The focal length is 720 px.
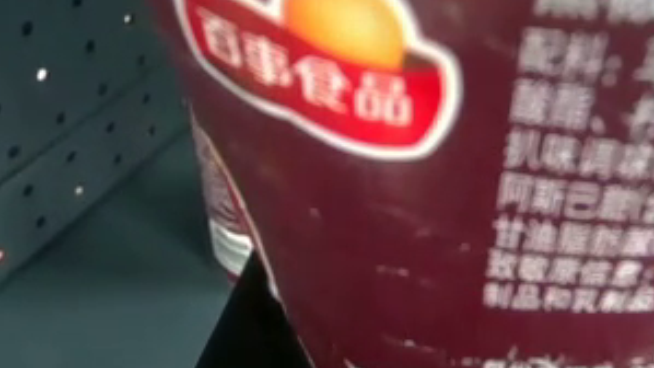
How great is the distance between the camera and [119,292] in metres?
0.345

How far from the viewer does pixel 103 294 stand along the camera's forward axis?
0.344 meters

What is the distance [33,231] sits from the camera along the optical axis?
345mm

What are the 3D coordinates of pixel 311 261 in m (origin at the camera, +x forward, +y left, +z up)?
(0.059, 0.001, -0.006)

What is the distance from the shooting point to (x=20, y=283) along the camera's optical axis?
343 millimetres

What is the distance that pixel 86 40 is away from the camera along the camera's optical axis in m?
0.318

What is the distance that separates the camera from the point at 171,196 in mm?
381

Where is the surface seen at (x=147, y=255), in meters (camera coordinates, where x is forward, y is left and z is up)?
(0.358, 0.086, -0.034)

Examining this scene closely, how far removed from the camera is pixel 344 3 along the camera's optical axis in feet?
0.129

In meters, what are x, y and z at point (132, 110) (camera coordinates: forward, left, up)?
(0.364, 0.095, 0.037)

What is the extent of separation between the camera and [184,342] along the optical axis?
13.04 inches

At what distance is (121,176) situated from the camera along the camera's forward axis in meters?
0.381
